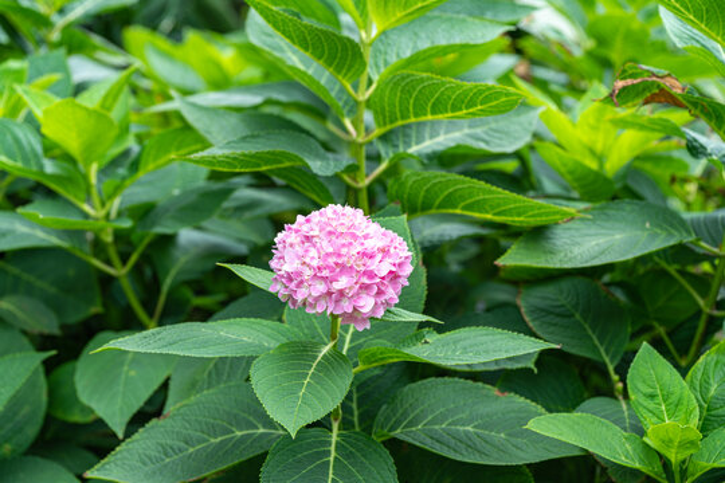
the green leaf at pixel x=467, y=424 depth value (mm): 733
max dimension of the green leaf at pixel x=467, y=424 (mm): 145
